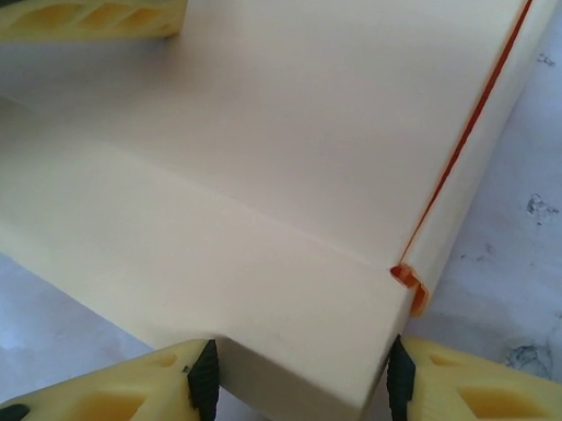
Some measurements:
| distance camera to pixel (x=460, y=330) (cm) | 10.6 |
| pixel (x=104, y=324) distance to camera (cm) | 13.3 |
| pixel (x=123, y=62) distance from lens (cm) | 11.9 |
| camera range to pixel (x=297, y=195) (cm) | 9.3 |
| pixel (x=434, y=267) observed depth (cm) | 9.3 |
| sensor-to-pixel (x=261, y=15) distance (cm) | 11.0 |
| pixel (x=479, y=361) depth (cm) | 7.6 |
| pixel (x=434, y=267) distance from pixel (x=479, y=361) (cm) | 2.3 |
